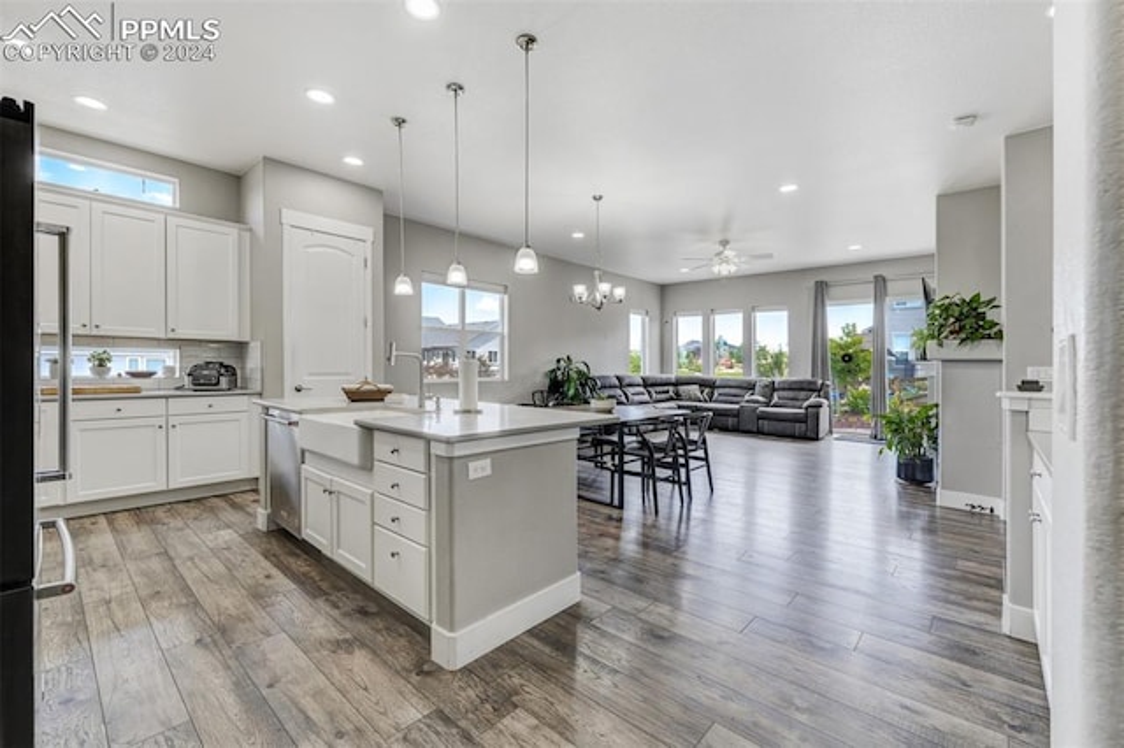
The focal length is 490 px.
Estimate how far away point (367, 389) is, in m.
3.592
